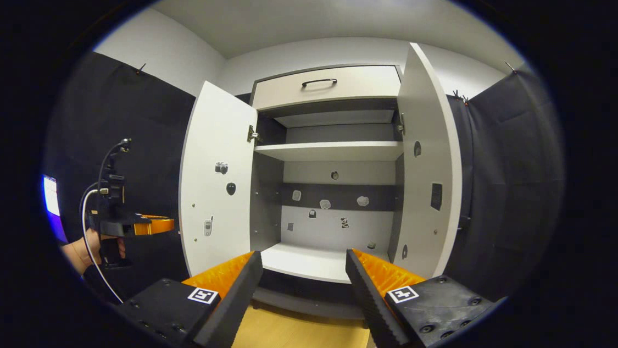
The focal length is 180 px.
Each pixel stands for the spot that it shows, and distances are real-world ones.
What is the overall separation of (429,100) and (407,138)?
188 mm

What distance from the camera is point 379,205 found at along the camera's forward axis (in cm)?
71.7

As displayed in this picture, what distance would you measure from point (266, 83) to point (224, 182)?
451 millimetres

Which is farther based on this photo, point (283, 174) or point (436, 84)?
point (283, 174)

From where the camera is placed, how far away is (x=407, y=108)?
1.121 ft

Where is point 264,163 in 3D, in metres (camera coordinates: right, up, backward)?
(-0.174, 0.049, -0.671)

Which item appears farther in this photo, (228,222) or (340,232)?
(340,232)

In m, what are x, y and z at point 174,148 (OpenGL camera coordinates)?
(-0.952, 0.208, -0.973)

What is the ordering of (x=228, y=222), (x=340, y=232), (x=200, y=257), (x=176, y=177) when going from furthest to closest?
(x=176, y=177) → (x=340, y=232) → (x=228, y=222) → (x=200, y=257)

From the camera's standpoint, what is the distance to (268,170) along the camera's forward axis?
704 millimetres

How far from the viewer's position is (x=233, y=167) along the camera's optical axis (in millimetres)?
474

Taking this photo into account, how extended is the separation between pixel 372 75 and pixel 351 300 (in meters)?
0.93

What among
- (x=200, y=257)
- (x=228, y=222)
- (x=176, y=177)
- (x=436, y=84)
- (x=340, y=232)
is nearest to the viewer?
(x=436, y=84)

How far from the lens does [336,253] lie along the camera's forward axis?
0.69m

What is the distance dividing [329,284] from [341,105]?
32.30 inches

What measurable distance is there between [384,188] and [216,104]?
718 millimetres

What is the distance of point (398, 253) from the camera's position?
368 mm

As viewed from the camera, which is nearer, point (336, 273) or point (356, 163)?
point (336, 273)

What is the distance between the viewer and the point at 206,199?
0.37 metres

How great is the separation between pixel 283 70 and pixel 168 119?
3.931 feet

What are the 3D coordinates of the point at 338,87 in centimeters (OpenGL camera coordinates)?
(9.5, 31.3, -49.3)

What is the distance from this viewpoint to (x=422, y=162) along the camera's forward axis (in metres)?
0.28

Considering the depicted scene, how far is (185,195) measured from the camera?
1.010 ft
